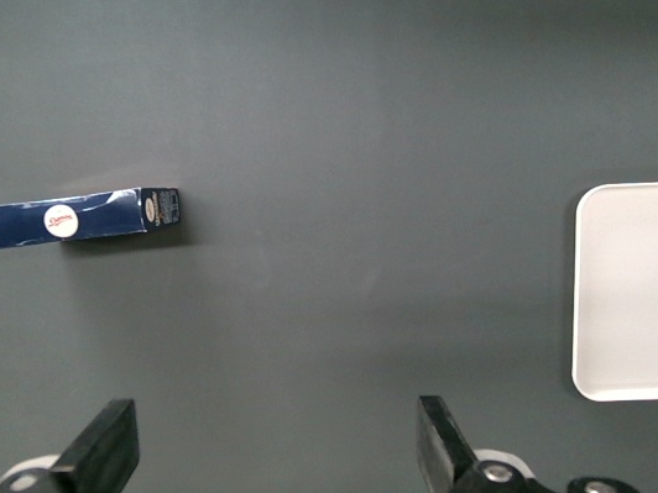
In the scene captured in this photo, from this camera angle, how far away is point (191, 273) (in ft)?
1.866

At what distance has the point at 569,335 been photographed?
593 millimetres

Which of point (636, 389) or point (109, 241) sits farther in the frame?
point (636, 389)

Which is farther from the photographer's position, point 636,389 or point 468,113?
point 636,389

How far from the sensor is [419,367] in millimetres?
592

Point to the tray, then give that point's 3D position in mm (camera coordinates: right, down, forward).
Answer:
[637, 286], at (368, 47, 587)

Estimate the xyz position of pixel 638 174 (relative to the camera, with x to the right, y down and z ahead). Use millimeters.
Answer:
(360, -84, 571)

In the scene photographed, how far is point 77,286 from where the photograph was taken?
0.566 metres

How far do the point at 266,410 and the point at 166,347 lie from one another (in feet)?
0.480

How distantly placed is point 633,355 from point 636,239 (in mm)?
143

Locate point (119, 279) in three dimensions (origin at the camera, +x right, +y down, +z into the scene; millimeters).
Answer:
(-254, 40, 567)

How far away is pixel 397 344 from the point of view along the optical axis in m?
0.588

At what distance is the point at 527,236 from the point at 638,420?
275mm

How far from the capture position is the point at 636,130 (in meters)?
0.564

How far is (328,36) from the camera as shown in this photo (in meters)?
0.536

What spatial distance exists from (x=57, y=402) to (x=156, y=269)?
21.3 centimetres

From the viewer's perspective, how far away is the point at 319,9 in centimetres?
53.2
